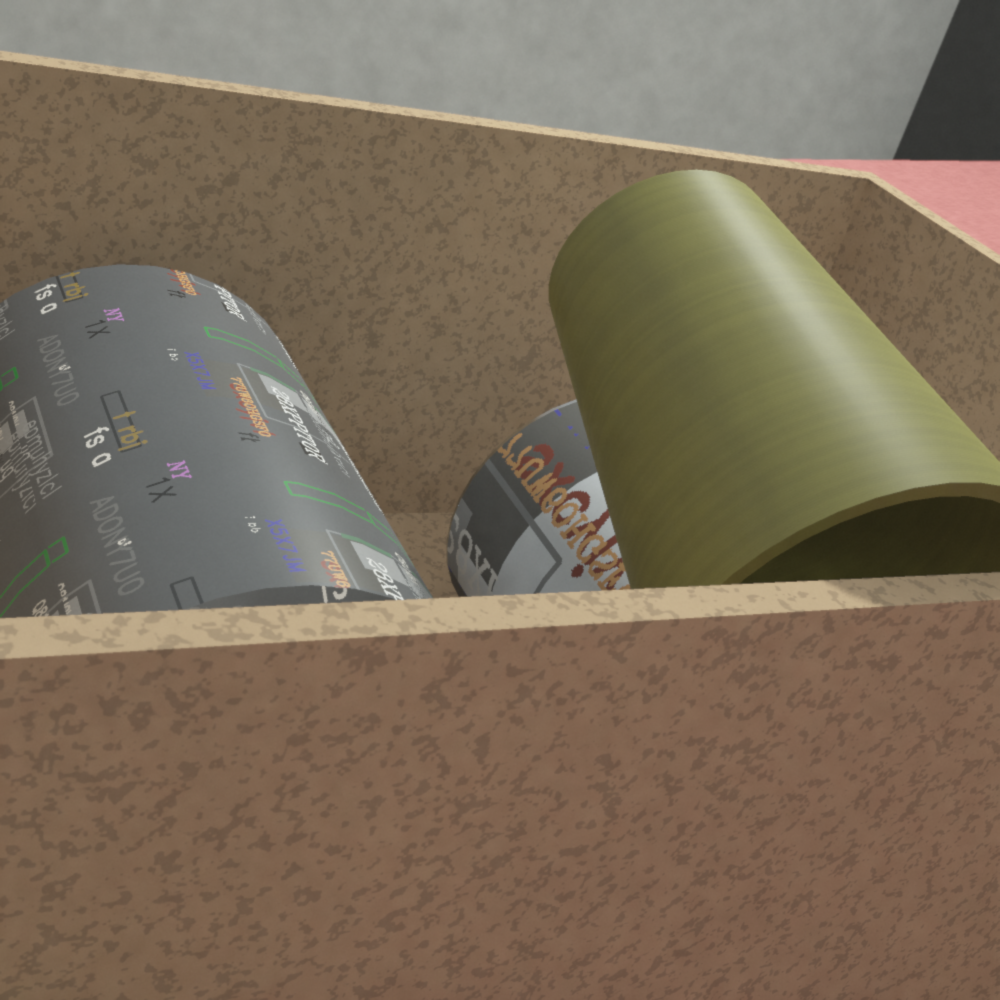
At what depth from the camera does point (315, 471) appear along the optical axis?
249mm

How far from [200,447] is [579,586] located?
0.297 feet

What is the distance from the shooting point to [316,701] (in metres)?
0.157

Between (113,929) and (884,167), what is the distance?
906 millimetres

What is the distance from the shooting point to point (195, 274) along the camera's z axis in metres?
0.334

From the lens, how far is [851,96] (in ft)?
9.877

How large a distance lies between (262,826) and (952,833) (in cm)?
13.0

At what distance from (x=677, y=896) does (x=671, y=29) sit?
286.6cm

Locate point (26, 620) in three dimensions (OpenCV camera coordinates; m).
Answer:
(-0.049, 0.012, 0.142)

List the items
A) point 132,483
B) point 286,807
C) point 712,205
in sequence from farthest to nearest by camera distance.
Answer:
point 712,205
point 132,483
point 286,807

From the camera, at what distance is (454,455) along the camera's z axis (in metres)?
0.400

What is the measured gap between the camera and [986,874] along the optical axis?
252mm

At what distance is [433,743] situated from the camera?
0.169 meters

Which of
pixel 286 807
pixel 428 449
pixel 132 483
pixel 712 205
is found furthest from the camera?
pixel 428 449

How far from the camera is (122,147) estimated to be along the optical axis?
12.19 inches

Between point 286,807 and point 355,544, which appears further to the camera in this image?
point 355,544

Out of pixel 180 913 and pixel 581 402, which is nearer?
pixel 180 913

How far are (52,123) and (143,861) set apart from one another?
0.641ft

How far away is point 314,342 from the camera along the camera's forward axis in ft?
1.177

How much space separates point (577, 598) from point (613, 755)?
2.6 cm

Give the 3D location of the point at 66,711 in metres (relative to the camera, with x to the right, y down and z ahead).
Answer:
(-0.045, 0.022, 0.143)

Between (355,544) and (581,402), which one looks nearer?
(355,544)

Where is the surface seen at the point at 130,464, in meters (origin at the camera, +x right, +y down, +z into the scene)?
(-0.063, -0.006, 0.236)
